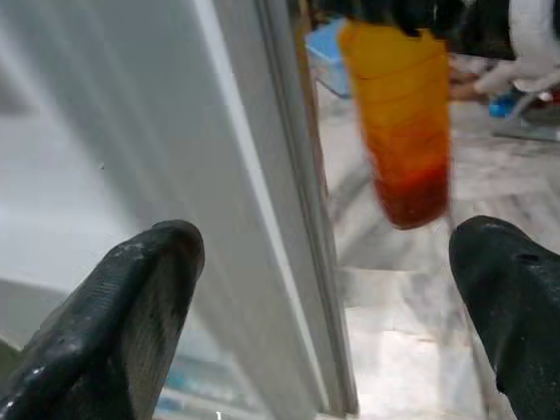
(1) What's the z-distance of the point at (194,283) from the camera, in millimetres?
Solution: about 101 millimetres
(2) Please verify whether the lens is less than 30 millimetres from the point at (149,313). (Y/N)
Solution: N
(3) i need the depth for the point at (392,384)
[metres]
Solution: about 0.882 metres
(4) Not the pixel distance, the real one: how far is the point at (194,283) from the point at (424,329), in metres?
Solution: about 0.967 metres
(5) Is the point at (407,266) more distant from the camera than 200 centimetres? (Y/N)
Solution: N
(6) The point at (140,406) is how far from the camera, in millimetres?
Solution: about 70 millimetres
